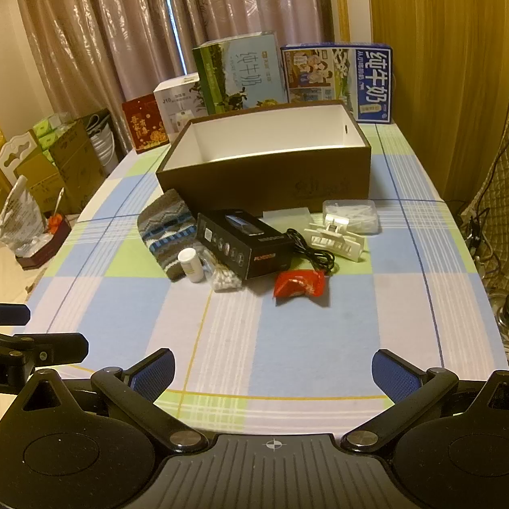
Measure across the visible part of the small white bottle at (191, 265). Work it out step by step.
Real size ≈ 5.3 cm
Opposite edges: (185, 248), (197, 283)
Size in pixels = sqrt((197 - 185)^2 + (283 - 248)^2) = 37 px
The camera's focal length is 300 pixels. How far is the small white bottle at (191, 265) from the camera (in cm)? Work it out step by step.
Distance from the camera = focal length * real size / size in pixels = 300 * 5.3 / 37 = 43.0 cm
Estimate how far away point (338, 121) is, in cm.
58.9
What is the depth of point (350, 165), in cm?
42.4
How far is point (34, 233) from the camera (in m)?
1.002
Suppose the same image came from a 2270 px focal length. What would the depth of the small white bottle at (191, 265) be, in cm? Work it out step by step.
Distance from the camera = focal length * real size / size in pixels = 2270 * 5.3 / 37 = 325.2 cm
